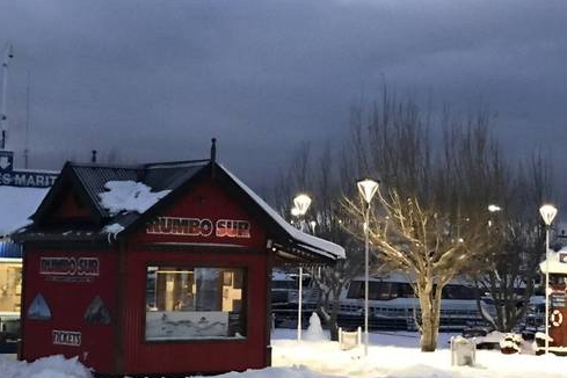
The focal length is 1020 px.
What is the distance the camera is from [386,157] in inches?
1435

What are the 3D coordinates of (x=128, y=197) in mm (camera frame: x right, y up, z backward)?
(-3130, -178, -20707)

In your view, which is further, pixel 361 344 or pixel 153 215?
pixel 361 344

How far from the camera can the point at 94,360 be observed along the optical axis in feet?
64.9

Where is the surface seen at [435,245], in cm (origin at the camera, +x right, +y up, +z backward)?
(469, -174, -3150)

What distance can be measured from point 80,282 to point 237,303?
316 centimetres

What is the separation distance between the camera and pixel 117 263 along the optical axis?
1956cm

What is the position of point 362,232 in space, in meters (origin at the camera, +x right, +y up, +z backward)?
(2.80, -1.55, -36.28)

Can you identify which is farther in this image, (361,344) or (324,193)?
(324,193)

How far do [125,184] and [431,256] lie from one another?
12.7m

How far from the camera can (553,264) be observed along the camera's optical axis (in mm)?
32115

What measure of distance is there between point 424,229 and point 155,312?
42.7 ft

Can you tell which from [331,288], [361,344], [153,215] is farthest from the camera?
[331,288]

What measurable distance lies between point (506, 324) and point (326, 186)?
35.8ft

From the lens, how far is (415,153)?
3600cm

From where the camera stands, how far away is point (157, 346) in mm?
19772

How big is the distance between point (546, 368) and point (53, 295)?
12.3m

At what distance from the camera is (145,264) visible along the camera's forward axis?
1980cm

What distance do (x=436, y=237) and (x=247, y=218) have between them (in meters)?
11.8

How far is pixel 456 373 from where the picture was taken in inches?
889

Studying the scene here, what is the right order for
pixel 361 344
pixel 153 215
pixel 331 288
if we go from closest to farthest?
pixel 153 215 < pixel 361 344 < pixel 331 288

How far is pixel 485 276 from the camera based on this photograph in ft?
159

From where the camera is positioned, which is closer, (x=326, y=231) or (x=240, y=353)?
(x=240, y=353)
